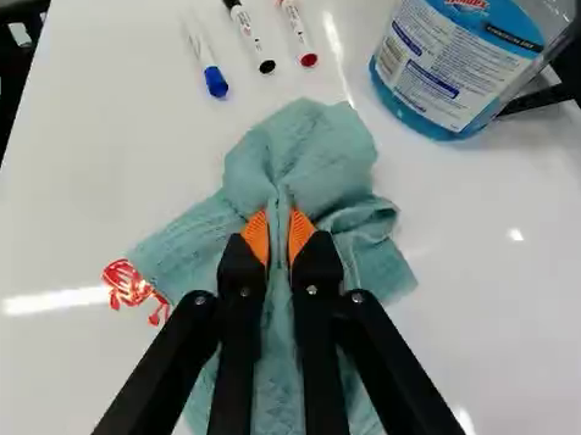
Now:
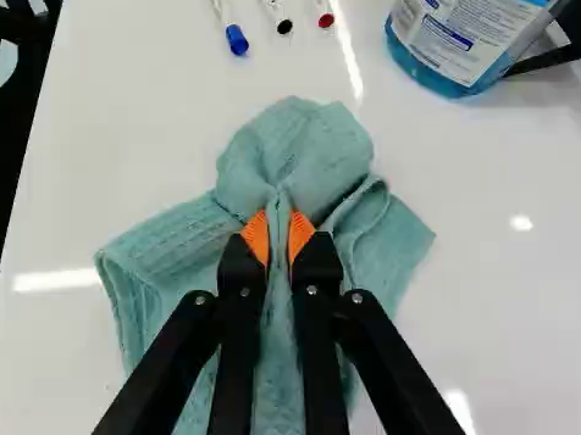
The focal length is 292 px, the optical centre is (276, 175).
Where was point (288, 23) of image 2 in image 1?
[270, 63]
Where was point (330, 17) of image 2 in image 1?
[312, 56]
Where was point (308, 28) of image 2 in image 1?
[290, 68]
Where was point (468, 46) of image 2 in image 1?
[454, 94]
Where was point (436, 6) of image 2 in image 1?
[419, 53]
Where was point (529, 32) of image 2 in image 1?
[518, 81]
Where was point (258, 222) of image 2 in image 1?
moved
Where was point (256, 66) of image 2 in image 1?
[238, 107]
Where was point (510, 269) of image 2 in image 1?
[507, 335]
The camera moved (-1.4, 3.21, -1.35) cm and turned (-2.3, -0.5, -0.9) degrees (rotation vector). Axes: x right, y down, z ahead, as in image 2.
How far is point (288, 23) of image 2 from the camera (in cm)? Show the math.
In image 1: (270, 63)
Lens distortion: small
Without the rotation = (270, 63) rotated by (2.3, 0.5, 0.9) degrees = (274, 49)
Parallax in y = 49 - 23 = 26 px
Pixels from centre = 49 - 175 = -126 px
Depth = (focal length * move down - pixels from centre * move ahead) / parallax = (292 * 3.21 - (-126) * (-1.35)) / 26 = (937.32 - 170.1) / 26 = 767.22 / 26 = 29.5 cm
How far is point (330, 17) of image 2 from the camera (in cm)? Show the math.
In image 1: (312, 56)
Lens distortion: small
Without the rotation = (312, 56) rotated by (2.3, 0.5, 0.9) degrees = (317, 43)
Parallax in y = 43 - 17 = 26 px
Pixels from centre = 43 - 175 = -132 px
Depth = (focal length * move down - pixels from centre * move ahead) / parallax = (292 * 3.21 - (-132) * (-1.35)) / 26 = (937.32 - 178.2) / 26 = 759.12 / 26 = 29.2 cm
